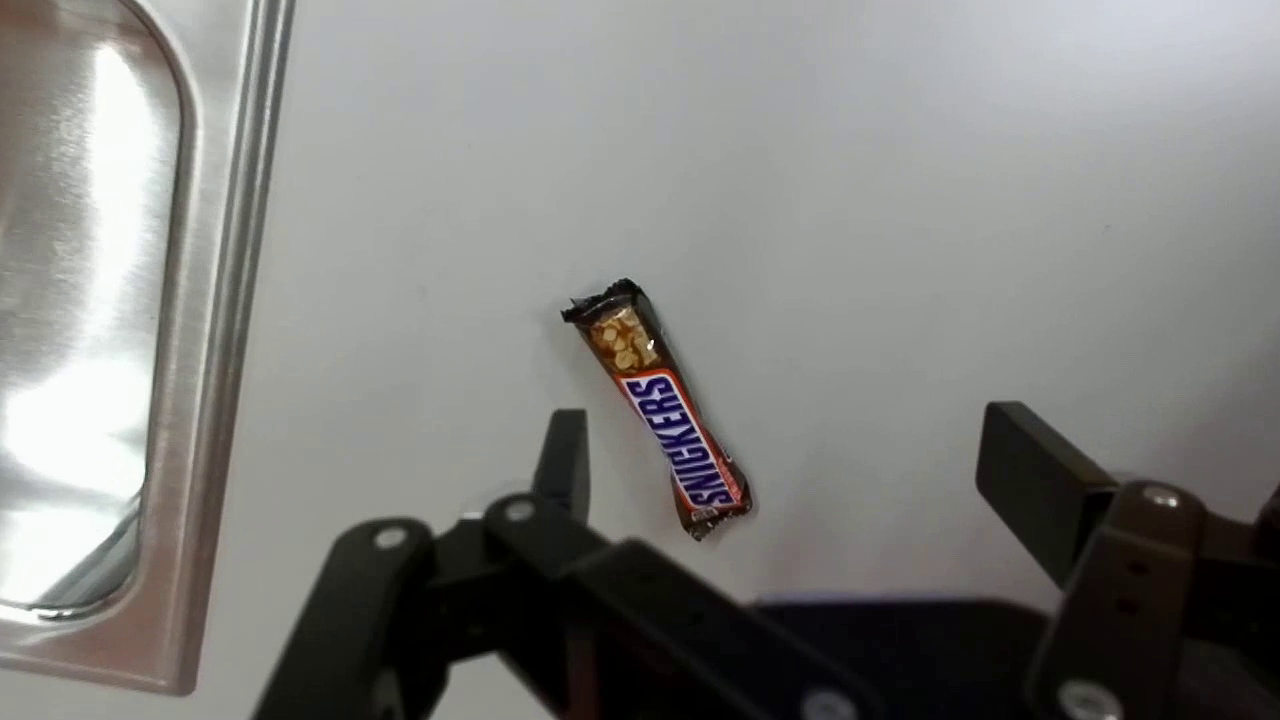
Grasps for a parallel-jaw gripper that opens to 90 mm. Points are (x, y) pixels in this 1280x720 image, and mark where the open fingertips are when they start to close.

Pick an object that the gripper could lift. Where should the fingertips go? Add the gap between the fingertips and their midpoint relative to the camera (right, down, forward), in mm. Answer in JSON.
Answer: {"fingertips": [[623, 425], [713, 382]], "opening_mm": 46, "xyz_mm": [11, 19, 340]}

